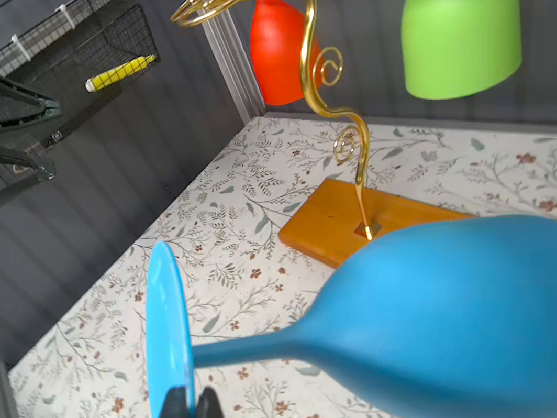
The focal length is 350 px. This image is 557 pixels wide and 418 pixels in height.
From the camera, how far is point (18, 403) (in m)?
0.479

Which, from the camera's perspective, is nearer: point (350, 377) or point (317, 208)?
point (350, 377)

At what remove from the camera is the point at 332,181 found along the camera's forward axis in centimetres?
56.6

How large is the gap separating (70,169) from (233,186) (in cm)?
30.6

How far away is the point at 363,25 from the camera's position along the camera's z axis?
1.987 ft

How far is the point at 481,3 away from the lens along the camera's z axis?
0.306 meters

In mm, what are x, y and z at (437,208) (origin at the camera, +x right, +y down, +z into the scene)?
(177, -1, 473)

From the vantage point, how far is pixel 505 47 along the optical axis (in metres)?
0.329

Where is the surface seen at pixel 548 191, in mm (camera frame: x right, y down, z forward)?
(286, -18, 476)

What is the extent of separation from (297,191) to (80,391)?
0.443 metres

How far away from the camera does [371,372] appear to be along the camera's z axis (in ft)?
0.431

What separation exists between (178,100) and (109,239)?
31.1 centimetres

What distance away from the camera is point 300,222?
0.531 meters

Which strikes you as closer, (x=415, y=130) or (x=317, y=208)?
(x=317, y=208)

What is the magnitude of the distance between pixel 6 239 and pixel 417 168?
0.662m

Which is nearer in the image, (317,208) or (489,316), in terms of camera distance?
(489,316)

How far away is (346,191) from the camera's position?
54.4 cm

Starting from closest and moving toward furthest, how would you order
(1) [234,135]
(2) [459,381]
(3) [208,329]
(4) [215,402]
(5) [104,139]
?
(4) [215,402] < (2) [459,381] < (3) [208,329] < (5) [104,139] < (1) [234,135]

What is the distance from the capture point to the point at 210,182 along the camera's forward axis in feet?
2.356

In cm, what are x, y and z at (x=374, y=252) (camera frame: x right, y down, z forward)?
(3.5, 1.6, 15.4)

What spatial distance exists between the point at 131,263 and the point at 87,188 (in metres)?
0.160

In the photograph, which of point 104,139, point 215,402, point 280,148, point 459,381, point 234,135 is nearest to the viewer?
point 215,402

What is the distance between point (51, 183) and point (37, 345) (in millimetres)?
276
